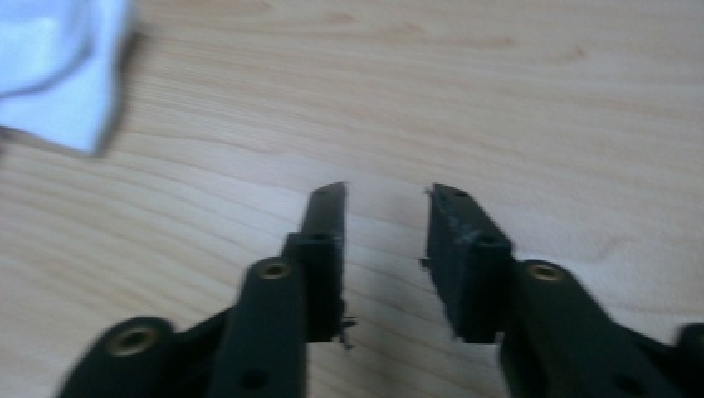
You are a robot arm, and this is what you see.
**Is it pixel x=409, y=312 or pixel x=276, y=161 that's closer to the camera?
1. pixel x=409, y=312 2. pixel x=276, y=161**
1. pixel x=409, y=312

